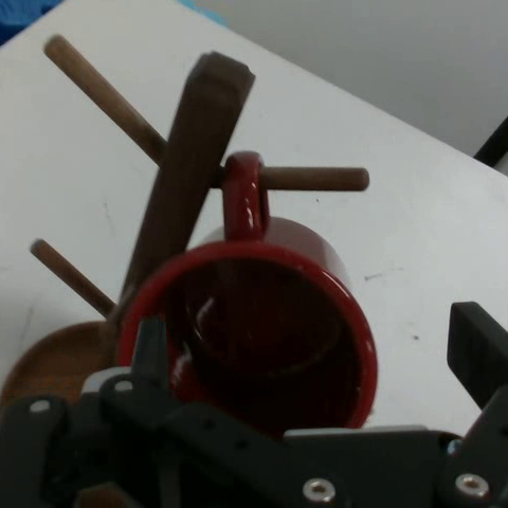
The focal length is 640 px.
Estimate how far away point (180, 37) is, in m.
0.742
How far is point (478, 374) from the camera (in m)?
0.172
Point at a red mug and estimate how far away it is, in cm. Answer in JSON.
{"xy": [271, 343], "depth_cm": 30.1}
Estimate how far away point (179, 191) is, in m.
0.266
